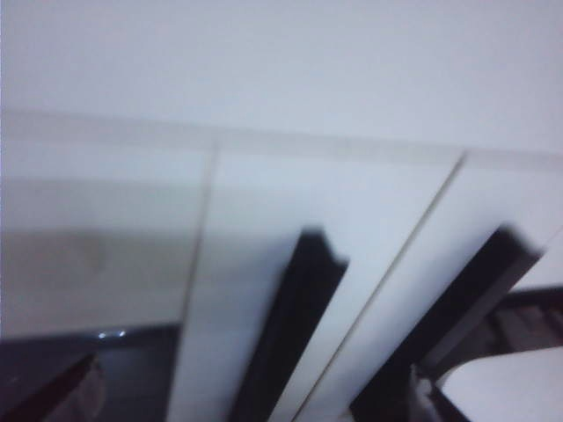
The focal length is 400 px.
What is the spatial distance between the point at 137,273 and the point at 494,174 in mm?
102

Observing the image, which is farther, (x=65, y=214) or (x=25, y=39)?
(x=65, y=214)

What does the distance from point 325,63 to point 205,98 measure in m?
0.024

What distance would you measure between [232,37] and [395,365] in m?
0.157

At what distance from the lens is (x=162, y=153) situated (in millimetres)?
80

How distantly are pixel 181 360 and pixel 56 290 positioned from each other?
5.1 cm

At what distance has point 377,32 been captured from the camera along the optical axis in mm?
76

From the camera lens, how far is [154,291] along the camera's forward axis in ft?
0.340

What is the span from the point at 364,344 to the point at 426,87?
11.8cm

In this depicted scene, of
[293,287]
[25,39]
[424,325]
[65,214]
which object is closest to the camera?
[25,39]

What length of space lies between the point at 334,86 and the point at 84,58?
0.045 meters

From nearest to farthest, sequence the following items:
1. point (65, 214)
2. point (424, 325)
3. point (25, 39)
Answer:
1. point (25, 39)
2. point (65, 214)
3. point (424, 325)

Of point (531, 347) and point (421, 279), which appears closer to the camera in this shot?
point (421, 279)

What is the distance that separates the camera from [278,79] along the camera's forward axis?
0.251ft

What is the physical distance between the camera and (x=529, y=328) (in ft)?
0.713

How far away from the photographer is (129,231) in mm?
89

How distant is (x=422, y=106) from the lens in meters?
0.091

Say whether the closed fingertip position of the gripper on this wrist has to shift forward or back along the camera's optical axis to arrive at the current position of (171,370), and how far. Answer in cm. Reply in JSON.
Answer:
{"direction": "forward", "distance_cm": 4.0}

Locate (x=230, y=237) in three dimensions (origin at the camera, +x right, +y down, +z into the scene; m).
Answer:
(-0.014, 0.006, 0.098)

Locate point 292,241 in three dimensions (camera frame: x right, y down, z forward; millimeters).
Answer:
(1, 8, 110)

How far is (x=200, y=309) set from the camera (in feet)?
0.372

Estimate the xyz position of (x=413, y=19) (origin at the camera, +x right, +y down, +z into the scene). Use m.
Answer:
(0.024, -0.037, 0.076)

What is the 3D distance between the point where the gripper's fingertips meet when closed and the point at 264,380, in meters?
0.050

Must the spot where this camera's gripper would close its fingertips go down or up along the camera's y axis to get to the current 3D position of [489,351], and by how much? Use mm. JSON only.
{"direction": "down", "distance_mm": 34}

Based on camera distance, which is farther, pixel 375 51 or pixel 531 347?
pixel 531 347

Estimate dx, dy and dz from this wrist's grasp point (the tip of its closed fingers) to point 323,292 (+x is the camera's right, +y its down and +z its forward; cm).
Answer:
(1.9, -1.6, 1.5)

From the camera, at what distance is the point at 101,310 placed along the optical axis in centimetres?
10.4
